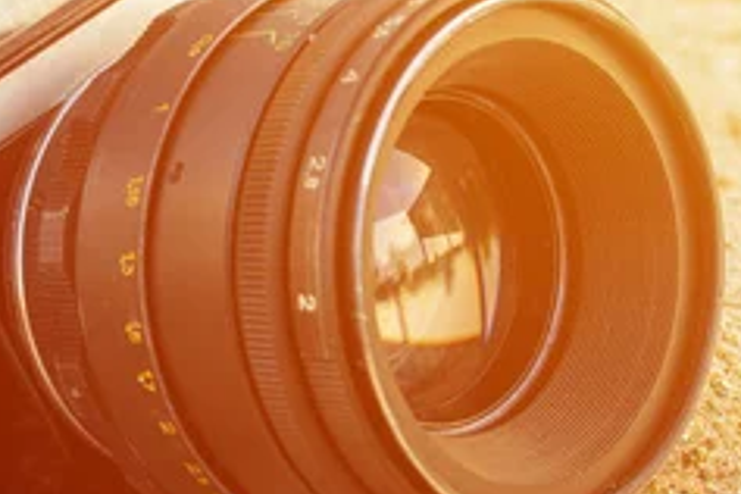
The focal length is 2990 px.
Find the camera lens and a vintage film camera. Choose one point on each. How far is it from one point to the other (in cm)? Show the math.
Camera lens: at (379, 261), depth ≈ 29.7 cm
Vintage film camera: at (51, 207), depth ≈ 30.3 cm
Offset across the image ≈ 3.3 cm
Depth offset = 30.3 - 29.7 = 0.6 cm
Distance = sqrt(offset across the image^2 + depth offset^2) = sqrt(3.3^2 + 0.6^2) = 3.4 cm
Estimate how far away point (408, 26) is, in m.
0.280
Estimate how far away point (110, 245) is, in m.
0.290
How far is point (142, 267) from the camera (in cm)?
28.5
